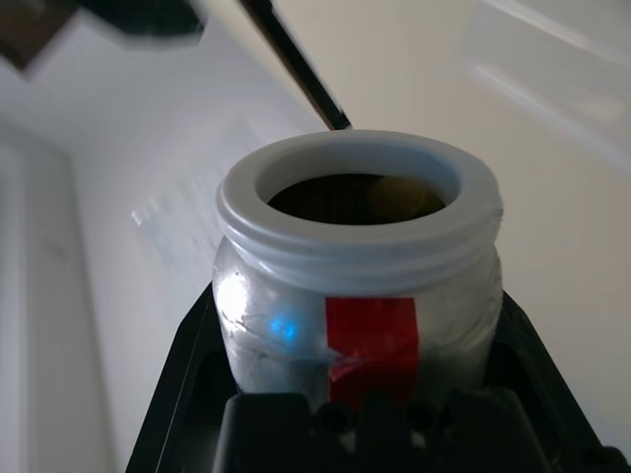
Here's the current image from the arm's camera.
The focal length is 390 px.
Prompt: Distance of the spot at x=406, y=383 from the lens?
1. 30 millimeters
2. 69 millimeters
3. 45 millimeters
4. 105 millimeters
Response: 2

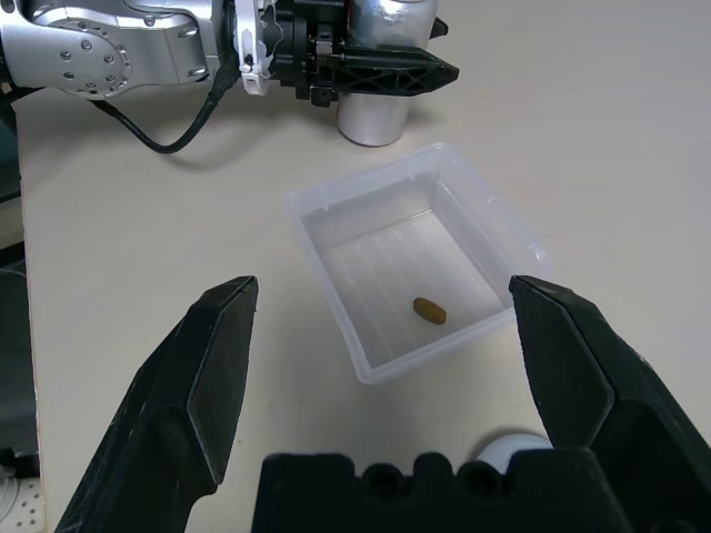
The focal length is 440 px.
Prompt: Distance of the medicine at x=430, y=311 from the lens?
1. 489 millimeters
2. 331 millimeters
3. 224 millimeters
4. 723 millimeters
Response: 3

